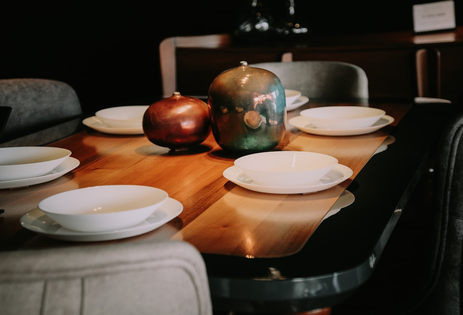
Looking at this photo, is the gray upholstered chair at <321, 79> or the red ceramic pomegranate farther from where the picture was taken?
The gray upholstered chair
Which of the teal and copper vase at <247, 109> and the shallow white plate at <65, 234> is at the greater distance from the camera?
The teal and copper vase
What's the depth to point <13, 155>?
5.8 feet
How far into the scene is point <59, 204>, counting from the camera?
4.7 feet
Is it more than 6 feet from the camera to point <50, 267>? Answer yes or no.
No
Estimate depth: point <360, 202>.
4.8 feet
